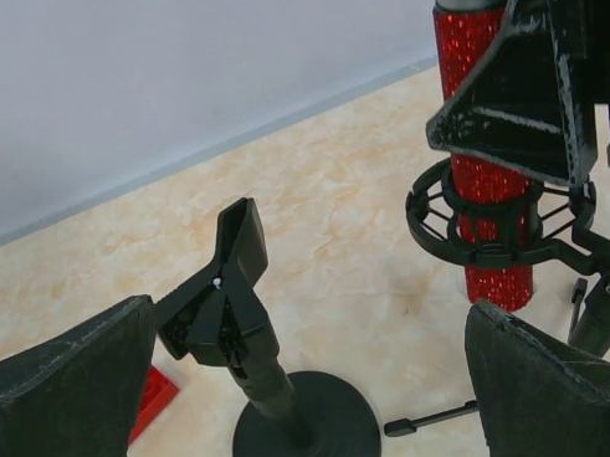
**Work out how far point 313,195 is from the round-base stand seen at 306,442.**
About 249 mm

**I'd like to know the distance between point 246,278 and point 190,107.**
About 411 mm

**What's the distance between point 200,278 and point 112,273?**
About 334 mm

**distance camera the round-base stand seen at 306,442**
About 372 mm

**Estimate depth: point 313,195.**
About 541 mm

